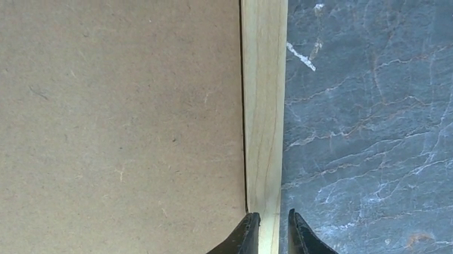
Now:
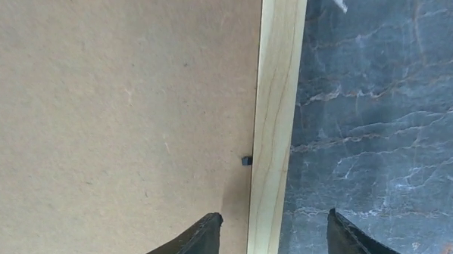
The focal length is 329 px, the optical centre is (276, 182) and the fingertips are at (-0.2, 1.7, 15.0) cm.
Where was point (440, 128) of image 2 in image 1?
[400, 150]
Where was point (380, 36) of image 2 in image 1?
[346, 87]
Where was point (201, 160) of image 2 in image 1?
[199, 216]
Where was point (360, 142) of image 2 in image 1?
[336, 172]
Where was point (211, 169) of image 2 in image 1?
[209, 222]
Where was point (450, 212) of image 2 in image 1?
[412, 211]
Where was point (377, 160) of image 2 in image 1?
[351, 184]
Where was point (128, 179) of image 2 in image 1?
[128, 244]
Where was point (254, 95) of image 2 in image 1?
[243, 155]
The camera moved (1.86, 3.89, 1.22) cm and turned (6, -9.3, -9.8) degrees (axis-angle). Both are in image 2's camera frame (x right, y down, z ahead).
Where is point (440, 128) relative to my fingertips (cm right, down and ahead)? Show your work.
Same point in image 1: (400, 150)
Lens distortion: small
Corrected for the turn = (400, 150) rotated by (-6, 9.3, 9.8) degrees = (466, 211)
Disparity in y = 211 - 128 = 83 px
Pixels from centre = 211 - 182 = 29 px
Depth = (focal length · move down - pixels from centre · move ahead) / disparity = (329 · 3.89 - 29 · 1.22) / 83 = (1279.81 - 35.38) / 83 = 1244.43 / 83 = 15.0 cm
Right of the camera = (x - centre x) · depth / focal length = (440 - 276) · 15.0 / 329 = 7.5 cm
Down from the camera = (y - centre y) · depth / focal length = (128 - 182) · 15.0 / 329 = -2.5 cm
Offset = (right, down, depth) - fingertips = (7.5, -2.5, 15.0) - (-0.2, 1.7, 15.0) = (7.7, -4.2, 0.0) cm
Between the fingers? no
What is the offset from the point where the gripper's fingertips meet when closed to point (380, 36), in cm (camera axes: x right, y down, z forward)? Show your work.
Same point in image 1: (346, 87)
Lens distortion: small
Corrected for the turn = (346, 87) rotated by (-6, 9.3, 9.8) degrees = (415, 137)
Disparity in y = 137 - 36 = 101 px
Pixels from centre = 137 - 182 = -45 px
Depth = (focal length · move down - pixels from centre · move ahead) / disparity = (329 · 3.89 - (-45) · 1.22) / 101 = (1279.81 - (-54.9)) / 101 = 1334.71 / 101 = 13.2 cm
Right of the camera = (x - centre x) · depth / focal length = (380 - 276) · 13.2 / 329 = 4.2 cm
Down from the camera = (y - centre y) · depth / focal length = (36 - 182) · 13.2 / 329 = -5.9 cm
Offset = (right, down, depth) - fingertips = (4.2, -5.9, 13.2) - (-0.2, 1.7, 15.0) = (4.4, -7.6, -1.8) cm
Between the fingers? no
